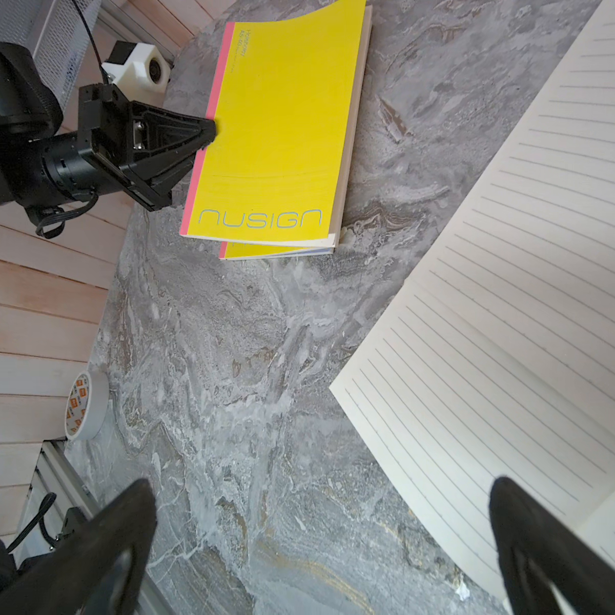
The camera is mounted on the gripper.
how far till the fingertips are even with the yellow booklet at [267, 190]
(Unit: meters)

0.230

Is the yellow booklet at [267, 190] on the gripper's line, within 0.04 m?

no

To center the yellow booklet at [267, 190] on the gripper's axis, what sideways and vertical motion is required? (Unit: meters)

left 0.051, up 0.039

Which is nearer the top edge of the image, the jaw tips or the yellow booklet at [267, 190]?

the yellow booklet at [267, 190]

